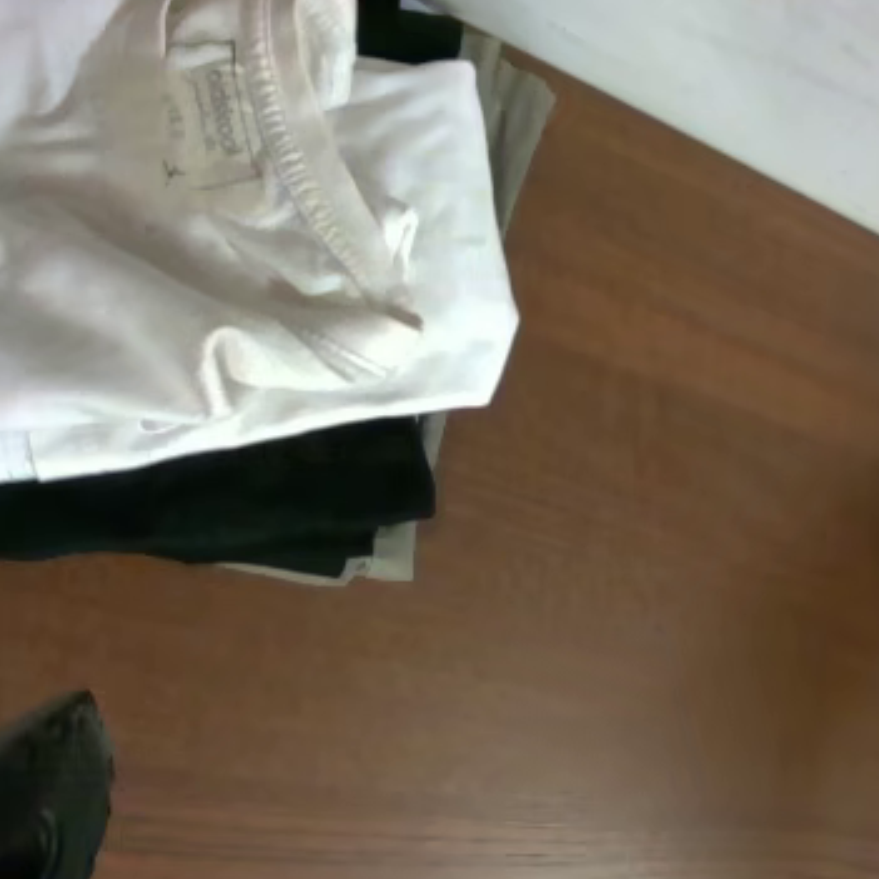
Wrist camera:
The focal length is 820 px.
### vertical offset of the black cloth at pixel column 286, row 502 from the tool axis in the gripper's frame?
The up/down move of the end effector in its own frame that lines it up with the black cloth at pixel column 286, row 502 is 8.8 centimeters down.

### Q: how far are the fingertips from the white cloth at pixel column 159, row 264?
The white cloth at pixel column 159, row 264 is located 21.4 centimeters from the end effector's fingertips.

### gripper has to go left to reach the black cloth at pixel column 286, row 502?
yes

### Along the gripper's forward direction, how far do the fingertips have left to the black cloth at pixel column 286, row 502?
Ignoring sideways offset, the black cloth at pixel column 286, row 502 is ahead of the fingertips along the gripper's axis by 20.2 centimeters.

